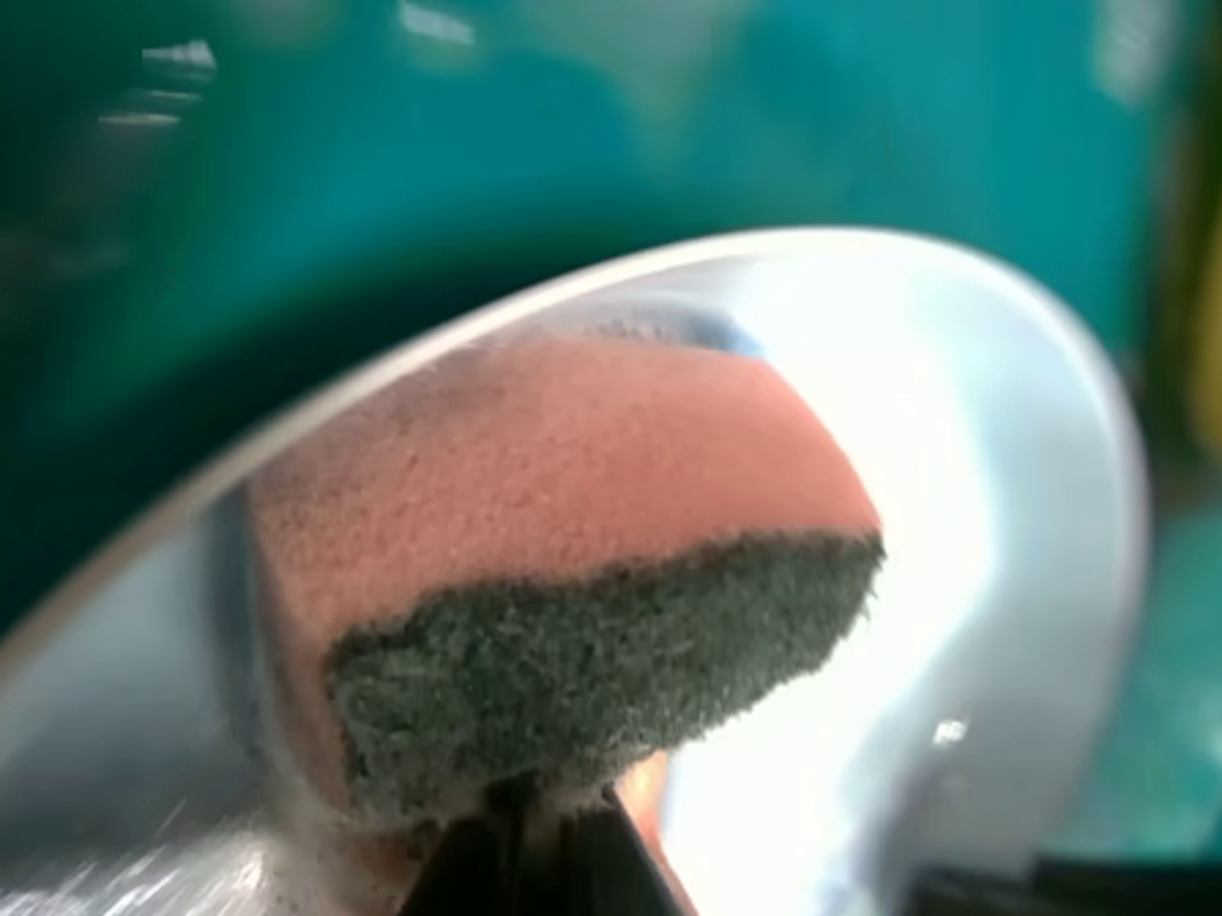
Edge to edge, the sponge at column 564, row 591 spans 1.8 inches.
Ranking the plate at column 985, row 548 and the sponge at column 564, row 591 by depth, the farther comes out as the plate.
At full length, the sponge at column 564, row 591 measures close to 2.6 inches.
